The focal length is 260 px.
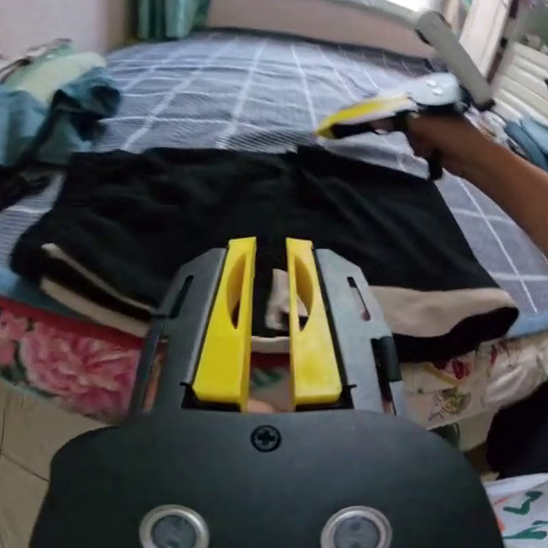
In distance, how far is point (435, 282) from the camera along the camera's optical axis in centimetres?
34.6

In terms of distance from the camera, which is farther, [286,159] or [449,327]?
[286,159]

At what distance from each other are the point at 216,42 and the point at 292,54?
531 millimetres

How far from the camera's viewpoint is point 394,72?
140.0 cm

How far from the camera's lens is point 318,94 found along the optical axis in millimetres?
767

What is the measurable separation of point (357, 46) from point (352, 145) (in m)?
1.998

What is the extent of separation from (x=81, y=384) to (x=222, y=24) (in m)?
2.457

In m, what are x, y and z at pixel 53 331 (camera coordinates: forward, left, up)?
(0.226, 0.251, -0.075)

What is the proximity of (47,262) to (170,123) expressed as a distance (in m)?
0.454

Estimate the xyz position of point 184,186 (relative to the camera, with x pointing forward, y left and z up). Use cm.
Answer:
(33.2, 12.5, 12.0)

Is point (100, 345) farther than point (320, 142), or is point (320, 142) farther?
point (320, 142)

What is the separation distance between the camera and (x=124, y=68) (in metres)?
0.786

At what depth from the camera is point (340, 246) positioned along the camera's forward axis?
13.88 inches

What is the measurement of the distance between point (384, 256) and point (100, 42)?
2030 mm

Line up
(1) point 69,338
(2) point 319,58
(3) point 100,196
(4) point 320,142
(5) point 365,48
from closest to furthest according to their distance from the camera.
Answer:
(1) point 69,338, (3) point 100,196, (4) point 320,142, (2) point 319,58, (5) point 365,48

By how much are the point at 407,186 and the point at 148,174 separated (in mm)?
492

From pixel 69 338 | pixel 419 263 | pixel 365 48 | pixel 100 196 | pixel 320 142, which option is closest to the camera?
pixel 69 338

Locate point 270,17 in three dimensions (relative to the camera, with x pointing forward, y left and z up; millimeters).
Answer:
(1386, 15, 2022)

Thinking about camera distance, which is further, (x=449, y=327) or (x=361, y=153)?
(x=361, y=153)

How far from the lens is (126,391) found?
0.223 m

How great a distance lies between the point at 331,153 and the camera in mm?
448

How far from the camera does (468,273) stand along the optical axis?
0.372 m

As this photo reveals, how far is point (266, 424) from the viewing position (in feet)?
0.179
